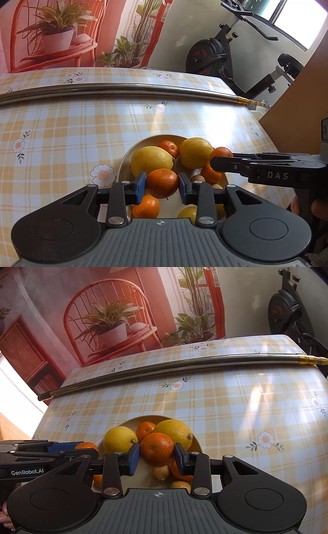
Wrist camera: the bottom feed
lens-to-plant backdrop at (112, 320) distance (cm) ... 59
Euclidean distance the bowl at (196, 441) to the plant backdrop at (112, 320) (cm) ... 65
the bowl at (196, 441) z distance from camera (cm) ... 21
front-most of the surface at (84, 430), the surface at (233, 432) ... surface at (233, 432)
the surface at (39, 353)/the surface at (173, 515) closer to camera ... surface at (173, 515)
